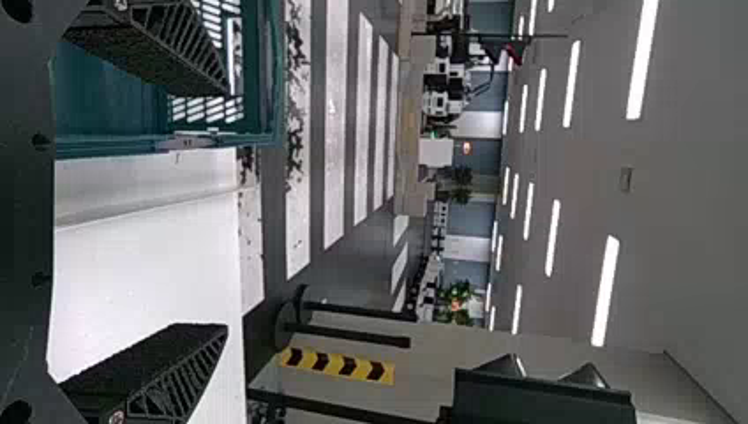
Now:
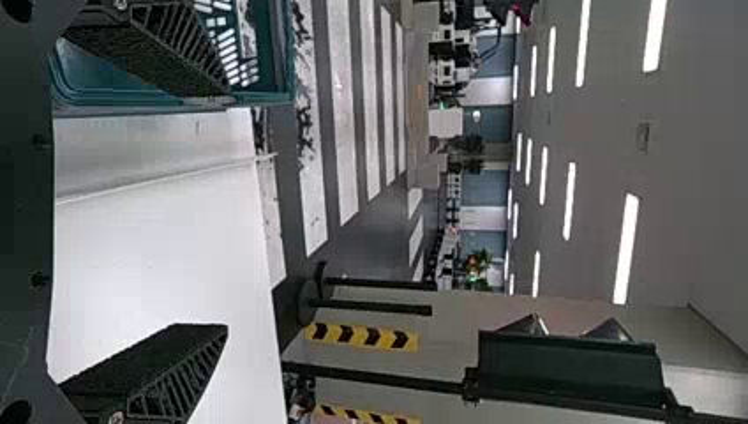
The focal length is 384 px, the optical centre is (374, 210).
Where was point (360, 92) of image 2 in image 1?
[353, 118]
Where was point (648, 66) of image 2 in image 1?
[631, 114]
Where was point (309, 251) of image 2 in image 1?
[290, 274]
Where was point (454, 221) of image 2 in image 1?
[439, 249]
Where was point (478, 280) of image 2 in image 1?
[460, 310]
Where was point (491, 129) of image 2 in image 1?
[479, 162]
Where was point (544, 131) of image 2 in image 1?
[530, 167]
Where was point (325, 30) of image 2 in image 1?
[323, 55]
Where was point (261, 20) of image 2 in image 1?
[252, 59]
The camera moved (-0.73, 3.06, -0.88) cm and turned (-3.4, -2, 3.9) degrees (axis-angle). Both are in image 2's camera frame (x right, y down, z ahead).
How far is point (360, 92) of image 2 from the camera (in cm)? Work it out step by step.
Match in image 1: (353, 118)
Lens distortion: small
Corrected for the turn = (353, 118) rotated by (3.4, 2, -3.9) degrees = (359, 95)
Disparity in y = 95 - 92 = 3 px, too small to triangulate
Depth ≈ 387.2 cm
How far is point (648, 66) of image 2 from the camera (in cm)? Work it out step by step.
Match in image 1: (631, 114)
Lens distortion: small
Corrected for the turn = (631, 114) rotated by (3.4, 2, -3.9) degrees = (648, 68)
Disparity in y = 68 - 66 = 2 px, too small to triangulate
Depth ≈ 346.1 cm
